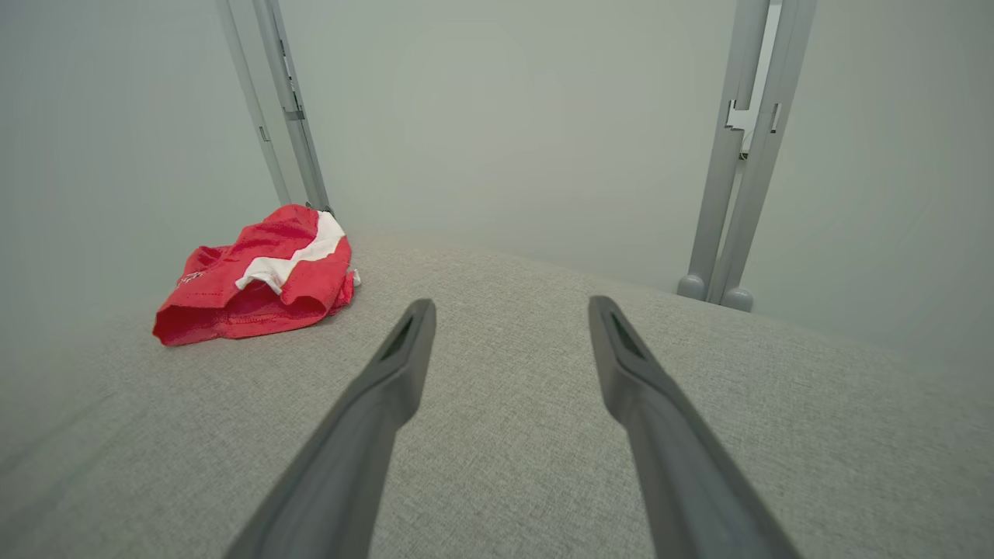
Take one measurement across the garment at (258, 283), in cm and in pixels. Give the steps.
True size: about 21.7 cm
Opposite edges: (153, 334), (347, 241)
Apparent size = sqrt((347 - 153)^2 + (334 - 241)^2) = 215 px
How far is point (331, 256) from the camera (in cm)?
44.2
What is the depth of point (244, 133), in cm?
92.5
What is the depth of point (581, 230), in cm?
70.6
